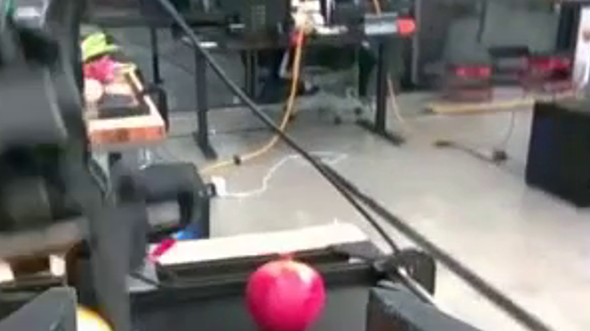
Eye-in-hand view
Which is further off, the point at <6, 100> or the point at <491, 92>?
=> point at <491, 92>
Give me the depth of the point at <78, 162>. I need it in centimeters. Number only.
=> 28
What is the depth value of the point at <14, 40>, in centimeters? Number only.
=> 27
